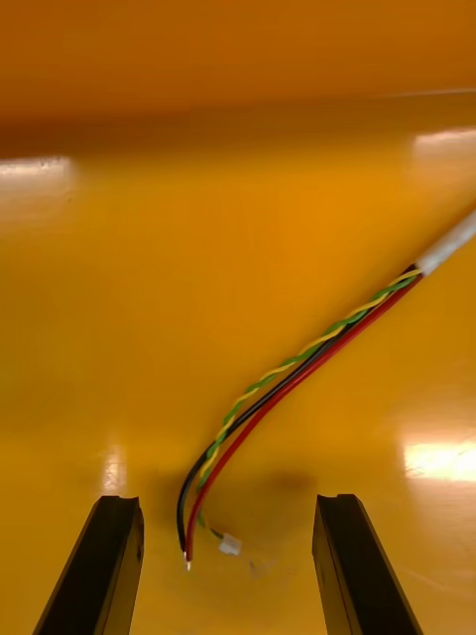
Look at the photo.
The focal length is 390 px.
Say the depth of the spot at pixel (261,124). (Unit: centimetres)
8.4 centimetres.

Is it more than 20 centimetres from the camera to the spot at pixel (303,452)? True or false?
False.

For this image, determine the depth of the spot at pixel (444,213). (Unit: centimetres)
9.0 centimetres.

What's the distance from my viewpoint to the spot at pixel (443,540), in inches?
4.7 inches.

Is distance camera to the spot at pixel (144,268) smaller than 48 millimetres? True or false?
False.

